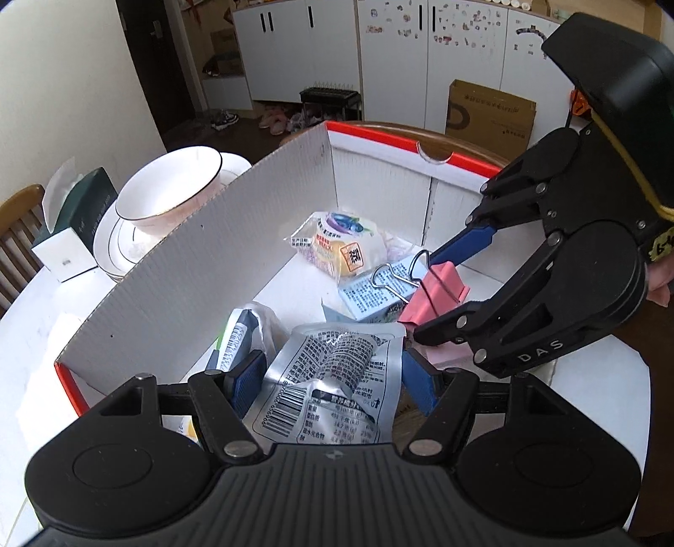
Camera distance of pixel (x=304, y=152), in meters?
Looks like 0.249 meters.
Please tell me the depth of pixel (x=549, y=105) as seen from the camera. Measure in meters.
About 1.120 meters from the camera.
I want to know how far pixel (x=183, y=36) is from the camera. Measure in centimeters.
That's 188.3 centimeters.
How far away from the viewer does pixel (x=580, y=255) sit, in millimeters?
97 millimeters from the camera.
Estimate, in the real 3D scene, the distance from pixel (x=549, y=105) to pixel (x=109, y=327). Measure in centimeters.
The distance is about 179.0 centimeters.
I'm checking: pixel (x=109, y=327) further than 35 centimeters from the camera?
Nope
